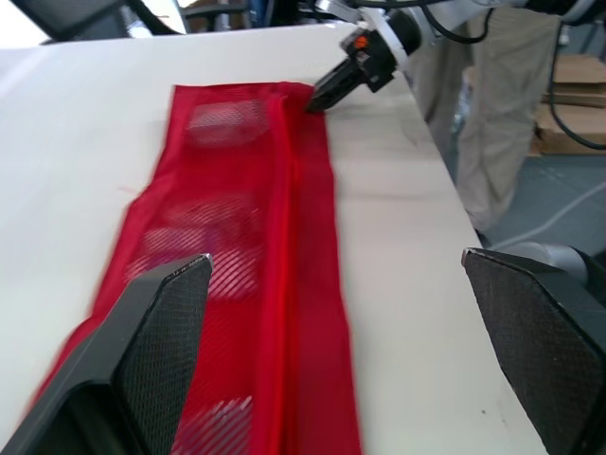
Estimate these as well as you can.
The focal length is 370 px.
What's the camera's distance to the point at (291, 118) (m)? Roughly is fine.
Answer:
0.38
What's the camera's distance to the point at (260, 394) (m)? Roughly is fine.
Answer:
0.20
What's the camera's distance to the point at (274, 346) (m)? Roughly is fine.
Answer:
0.21
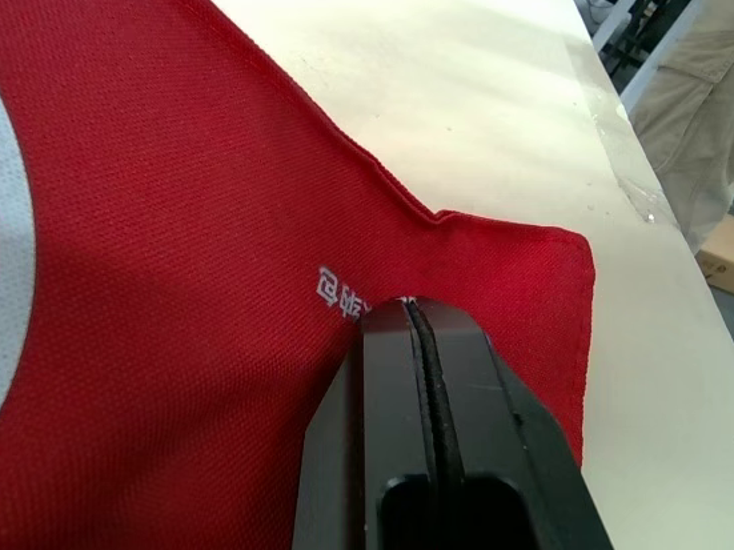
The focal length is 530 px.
What's the camera's distance to the point at (288, 133) (m)? Roughly is fine.
Answer:
0.10
What's the camera's distance to the point at (189, 125) (m)? Roughly is fine.
Answer:
0.08
What's the camera's distance to the point at (658, 209) (m)? Roughly is fine.
Answer:
0.23
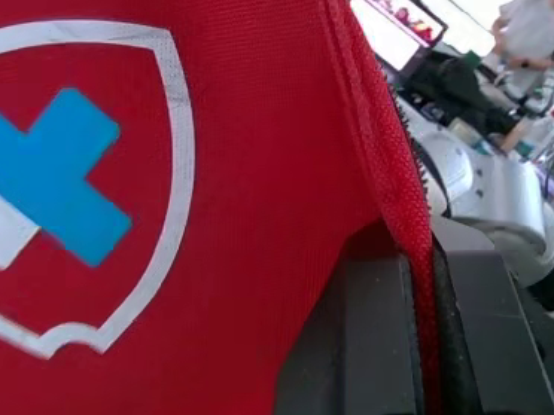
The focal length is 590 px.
What's the camera's distance to the point at (224, 149) (m)? Roughly is fine.
Answer:
0.11
What's the camera's distance to the point at (249, 261) (m)? Roughly is fine.
Answer:
0.12
What's the camera's distance to the point at (143, 219) (m)? Roughly is fine.
Answer:
0.13
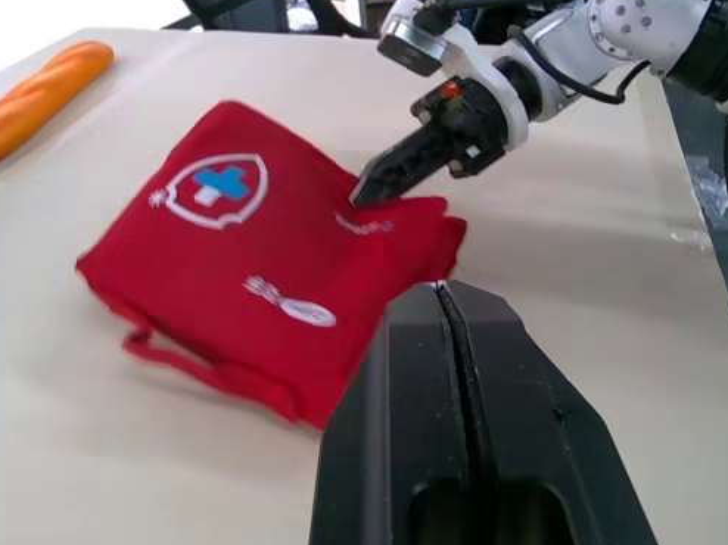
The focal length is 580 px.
What's the camera's distance to the point at (87, 401) (m)? Roughly is fine.
Answer:
0.31
What's the camera's distance to the point at (406, 186) (m)? Roughly is fine.
Answer:
0.37
What's the camera's distance to the point at (669, 323) (m)? Roughly is fine.
Answer:
0.33
